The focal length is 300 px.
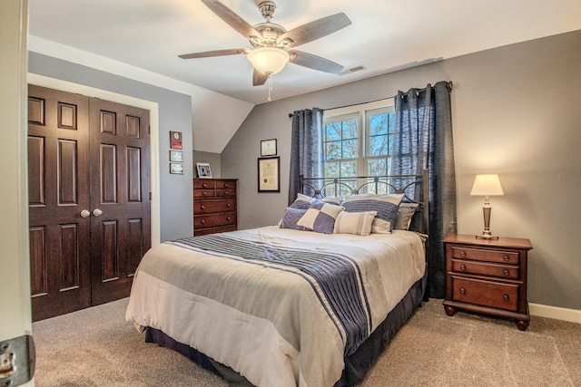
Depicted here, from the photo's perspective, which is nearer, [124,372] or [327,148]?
[124,372]

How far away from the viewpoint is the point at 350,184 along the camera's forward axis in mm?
3988

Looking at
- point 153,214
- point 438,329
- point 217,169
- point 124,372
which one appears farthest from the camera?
point 217,169

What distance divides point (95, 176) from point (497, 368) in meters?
3.78

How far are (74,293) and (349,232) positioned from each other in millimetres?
2768

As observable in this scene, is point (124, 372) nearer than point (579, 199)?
Yes

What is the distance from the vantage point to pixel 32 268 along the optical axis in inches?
107

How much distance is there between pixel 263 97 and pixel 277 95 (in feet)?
0.73

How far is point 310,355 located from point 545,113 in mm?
3037

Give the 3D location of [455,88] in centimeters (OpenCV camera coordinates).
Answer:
(175, -112, 321)

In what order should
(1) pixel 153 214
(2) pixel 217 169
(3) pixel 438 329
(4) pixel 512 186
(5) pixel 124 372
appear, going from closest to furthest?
(5) pixel 124 372
(3) pixel 438 329
(4) pixel 512 186
(1) pixel 153 214
(2) pixel 217 169

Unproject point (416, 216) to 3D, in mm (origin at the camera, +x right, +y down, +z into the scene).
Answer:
(1374, 248, 3307)

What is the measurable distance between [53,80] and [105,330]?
2351mm

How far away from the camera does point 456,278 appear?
9.08 feet

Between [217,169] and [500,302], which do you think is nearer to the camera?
[500,302]

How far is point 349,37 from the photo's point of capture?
2.76m

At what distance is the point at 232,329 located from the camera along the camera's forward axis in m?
1.61

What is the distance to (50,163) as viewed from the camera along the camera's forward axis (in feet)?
9.27

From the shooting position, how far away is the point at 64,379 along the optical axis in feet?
6.16

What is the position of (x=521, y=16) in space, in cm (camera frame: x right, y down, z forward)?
(186, -143, 244)

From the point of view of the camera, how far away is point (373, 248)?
222 centimetres

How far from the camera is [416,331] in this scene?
2445mm

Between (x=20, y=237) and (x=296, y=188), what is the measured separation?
3899 mm
